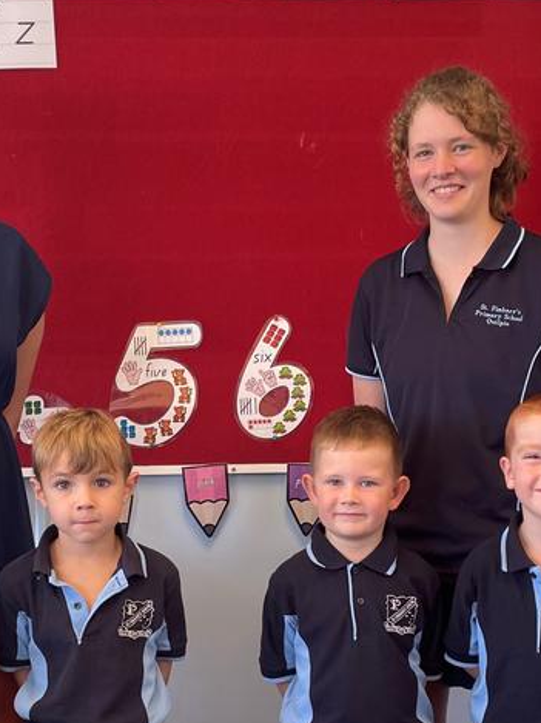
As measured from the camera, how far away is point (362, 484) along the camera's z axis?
2.06m

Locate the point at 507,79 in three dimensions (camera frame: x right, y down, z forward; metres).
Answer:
(0.47, -0.56, 2.66)

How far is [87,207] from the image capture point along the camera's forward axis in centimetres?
260

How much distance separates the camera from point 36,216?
260 cm

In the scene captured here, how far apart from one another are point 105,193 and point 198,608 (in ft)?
2.80

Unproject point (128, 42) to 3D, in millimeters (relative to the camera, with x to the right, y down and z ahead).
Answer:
(-278, -617, 2613)

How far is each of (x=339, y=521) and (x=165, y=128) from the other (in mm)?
963

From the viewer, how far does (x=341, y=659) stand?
80.3 inches

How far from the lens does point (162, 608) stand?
80.9 inches

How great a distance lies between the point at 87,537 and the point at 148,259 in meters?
0.77

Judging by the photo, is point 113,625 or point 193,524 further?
point 193,524

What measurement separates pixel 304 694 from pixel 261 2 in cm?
136

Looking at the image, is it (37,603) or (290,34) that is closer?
(37,603)

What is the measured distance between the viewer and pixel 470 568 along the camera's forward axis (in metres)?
2.04

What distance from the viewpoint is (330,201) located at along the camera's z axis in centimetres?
264

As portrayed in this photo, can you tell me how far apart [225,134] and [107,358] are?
501 millimetres

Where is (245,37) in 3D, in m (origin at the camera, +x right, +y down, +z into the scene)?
(-0.05, -0.63, 2.63)

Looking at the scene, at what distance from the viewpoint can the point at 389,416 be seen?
7.40 ft

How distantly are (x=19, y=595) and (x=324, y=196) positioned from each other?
1.07 meters

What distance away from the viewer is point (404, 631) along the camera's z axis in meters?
2.05

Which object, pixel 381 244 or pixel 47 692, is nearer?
pixel 47 692
